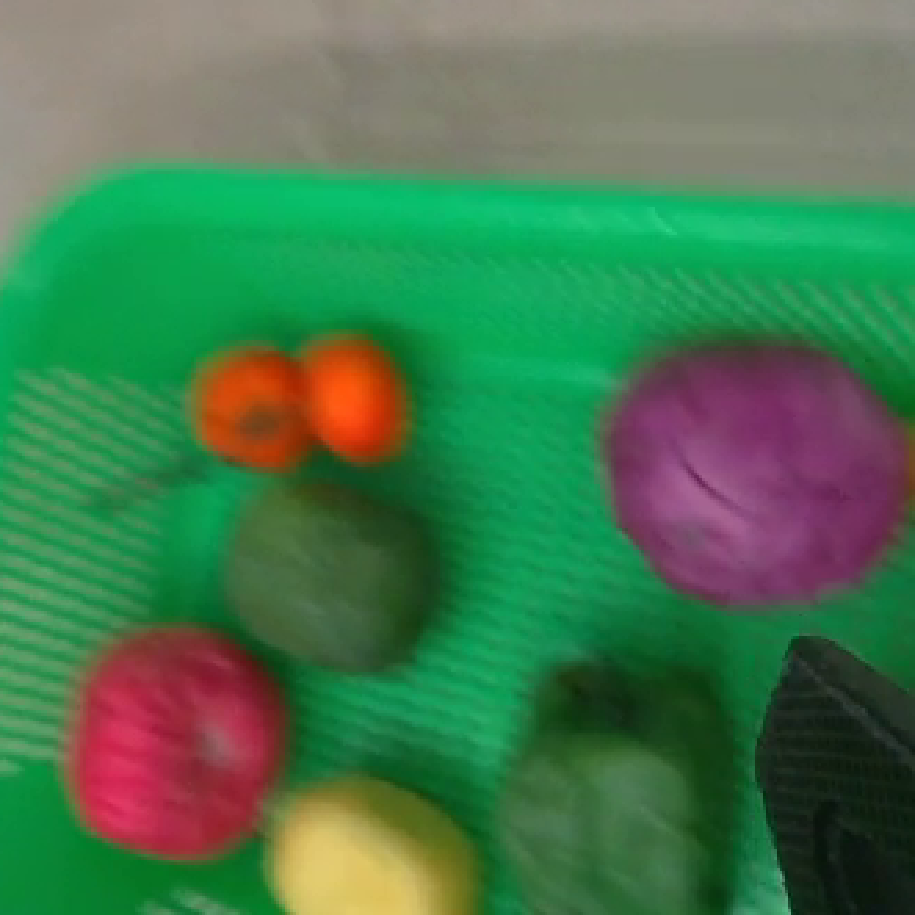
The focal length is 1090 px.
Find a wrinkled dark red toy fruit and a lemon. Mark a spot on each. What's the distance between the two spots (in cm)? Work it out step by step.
Wrinkled dark red toy fruit: pixel (181, 717), depth: about 33.8 cm
Lemon: pixel (371, 869), depth: about 31.1 cm
Difference across the image: about 6.8 cm
Depth difference = 33.8 - 31.1 = 2.7 cm
Distance = sqrt(difference across the image^2 + depth difference^2) = sqrt(6.8^2 + 2.7^2) = 7.3 cm
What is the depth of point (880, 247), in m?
0.233
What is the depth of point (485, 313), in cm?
33.5
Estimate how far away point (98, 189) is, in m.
0.341
